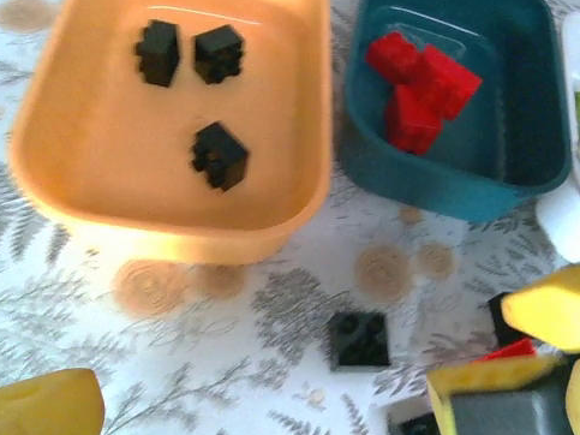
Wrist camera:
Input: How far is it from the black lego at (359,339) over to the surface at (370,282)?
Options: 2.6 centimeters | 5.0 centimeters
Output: 5.0 centimeters
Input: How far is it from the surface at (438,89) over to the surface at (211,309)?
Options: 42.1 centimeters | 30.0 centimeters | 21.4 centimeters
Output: 21.4 centimeters
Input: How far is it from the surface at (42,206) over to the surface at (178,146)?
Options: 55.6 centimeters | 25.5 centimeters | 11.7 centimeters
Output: 11.7 centimeters
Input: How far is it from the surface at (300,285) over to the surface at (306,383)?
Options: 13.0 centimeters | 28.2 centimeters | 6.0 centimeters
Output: 6.0 centimeters
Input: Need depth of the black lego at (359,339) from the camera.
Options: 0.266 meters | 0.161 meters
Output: 0.266 meters
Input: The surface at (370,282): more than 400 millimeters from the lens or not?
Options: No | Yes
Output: No
